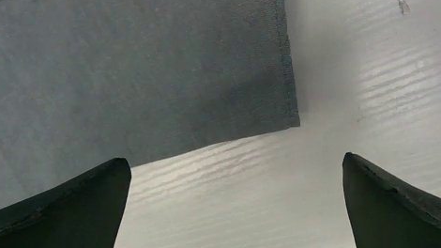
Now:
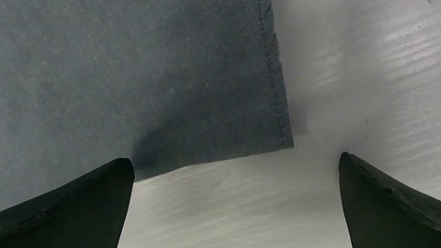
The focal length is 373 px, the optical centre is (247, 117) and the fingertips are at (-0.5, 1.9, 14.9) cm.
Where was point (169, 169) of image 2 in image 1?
[200, 146]
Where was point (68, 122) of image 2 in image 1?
[121, 106]
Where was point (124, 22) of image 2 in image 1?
[173, 27]
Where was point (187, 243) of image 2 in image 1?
[209, 213]
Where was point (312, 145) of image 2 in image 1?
[314, 124]
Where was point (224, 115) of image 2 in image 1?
[246, 100]
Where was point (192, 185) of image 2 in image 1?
[215, 161]
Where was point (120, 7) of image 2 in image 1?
[171, 15]
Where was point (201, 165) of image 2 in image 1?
[226, 143]
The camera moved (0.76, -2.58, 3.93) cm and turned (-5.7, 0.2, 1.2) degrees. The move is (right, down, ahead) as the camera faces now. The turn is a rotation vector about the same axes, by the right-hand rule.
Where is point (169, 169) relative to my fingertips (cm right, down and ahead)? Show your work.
Match in image 1: (200, 146)
Lens distortion: small
Corrected for the turn = (200, 146) rotated by (5.7, -0.2, -1.2) degrees = (199, 110)
Parallax in y = 110 − 169 = -59 px
Pixels from centre = 110 − 117 = -7 px
Depth = (focal length × move down − pixels from centre × move ahead) / parallax = (373 × (-2.58) − (-7) × 3.93) / (-59) = (-962.34 − (-27.51)) / (-59) = -934.83 / (-59) = 15.8 cm
Right of the camera = (x − centre x) × depth / focal length = (169 − 247) × 15.8 / 373 = -3.3 cm
Down from the camera = (y − centre y) × depth / focal length = (169 − 117) × 15.8 / 373 = 2.2 cm
From the fingertips = (right, down, depth) − fingertips = (-3.3, 2.2, 15.8) − (-0.5, 1.9, 14.9) = (-2.8, 0.3, 0.9) cm
Is that point where the fingertips would close? maybe
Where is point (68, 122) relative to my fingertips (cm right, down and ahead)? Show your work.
Match in image 1: (121, 106)
Lens distortion: small
Corrected for the turn = (121, 106) rotated by (5.7, -0.2, -1.2) degrees = (118, 71)
Parallax in y = 71 − 122 = -51 px
Pixels from centre = 71 − 117 = -46 px
Depth = (focal length × move down − pixels from centre × move ahead) / parallax = (373 × (-2.58) − (-46) × 3.93) / (-51) = (-962.34 − (-180.78)) / (-51) = -781.56 / (-51) = 15.3 cm
Right of the camera = (x − centre x) × depth / focal length = (68 − 247) × 15.3 / 373 = -7.3 cm
Down from the camera = (y − centre y) × depth / focal length = (122 − 117) × 15.3 / 373 = 0.2 cm
From the fingertips = (right, down, depth) − fingertips = (-7.3, 0.2, 15.3) − (-0.5, 1.9, 14.9) = (-6.8, -1.7, 0.4) cm
Is that point where the fingertips would close? no
